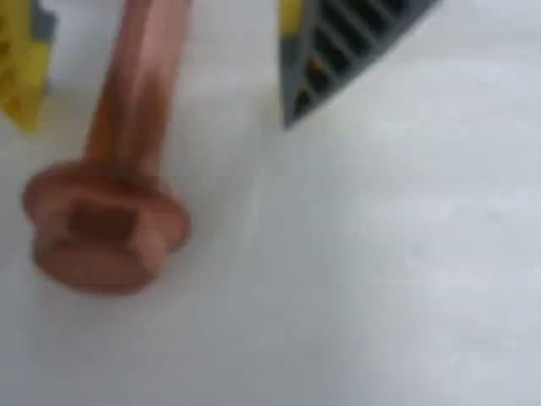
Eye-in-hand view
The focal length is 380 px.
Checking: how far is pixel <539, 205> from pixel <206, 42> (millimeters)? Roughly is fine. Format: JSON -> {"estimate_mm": 115}
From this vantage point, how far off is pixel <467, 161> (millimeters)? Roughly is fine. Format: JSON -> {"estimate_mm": 119}
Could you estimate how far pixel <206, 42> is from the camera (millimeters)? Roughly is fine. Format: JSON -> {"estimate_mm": 113}
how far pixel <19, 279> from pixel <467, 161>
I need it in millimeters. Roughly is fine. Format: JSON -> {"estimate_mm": 151}
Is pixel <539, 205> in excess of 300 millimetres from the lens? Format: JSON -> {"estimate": false}
